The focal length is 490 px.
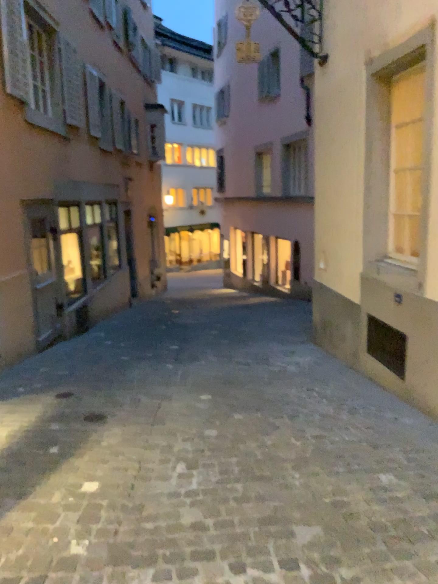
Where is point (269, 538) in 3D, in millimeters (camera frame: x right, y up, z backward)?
(230, -1137, -2189)

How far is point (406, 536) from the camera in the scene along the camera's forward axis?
2154 millimetres

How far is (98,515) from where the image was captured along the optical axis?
2.42 metres

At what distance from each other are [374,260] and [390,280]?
60cm

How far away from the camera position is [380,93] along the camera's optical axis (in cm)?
452

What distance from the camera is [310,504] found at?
2459 millimetres

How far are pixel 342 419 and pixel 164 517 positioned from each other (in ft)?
5.59

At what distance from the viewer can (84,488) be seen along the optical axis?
2695mm

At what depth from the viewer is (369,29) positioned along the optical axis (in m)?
4.42

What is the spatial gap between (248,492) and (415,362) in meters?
1.83

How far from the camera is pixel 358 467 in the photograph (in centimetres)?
283

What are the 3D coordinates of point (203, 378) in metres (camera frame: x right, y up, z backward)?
(-0.15, -0.96, -4.99)

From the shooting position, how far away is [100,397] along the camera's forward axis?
445cm

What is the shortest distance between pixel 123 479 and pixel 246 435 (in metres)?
0.95

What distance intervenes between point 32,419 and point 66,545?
6.06 ft

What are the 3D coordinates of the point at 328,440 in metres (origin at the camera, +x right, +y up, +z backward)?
(0.74, -1.03, -3.25)

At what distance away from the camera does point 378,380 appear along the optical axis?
4441 mm

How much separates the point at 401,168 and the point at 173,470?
324 centimetres
